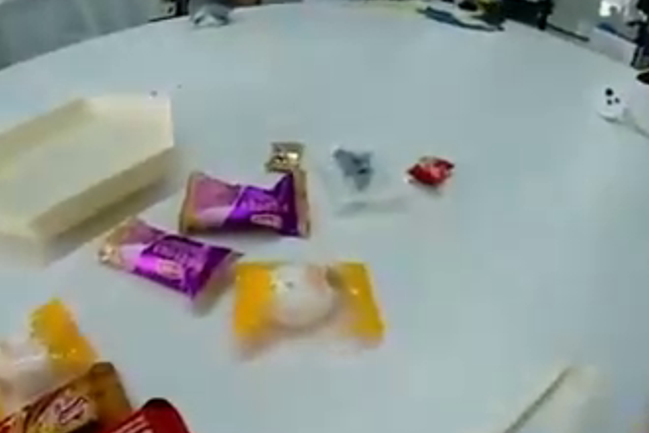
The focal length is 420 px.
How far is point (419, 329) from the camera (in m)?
0.210
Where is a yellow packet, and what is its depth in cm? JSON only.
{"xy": [280, 296], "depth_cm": 19.1}
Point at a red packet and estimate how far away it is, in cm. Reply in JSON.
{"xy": [154, 430], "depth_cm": 13.6}
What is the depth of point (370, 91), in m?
0.475
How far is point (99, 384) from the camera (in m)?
0.146
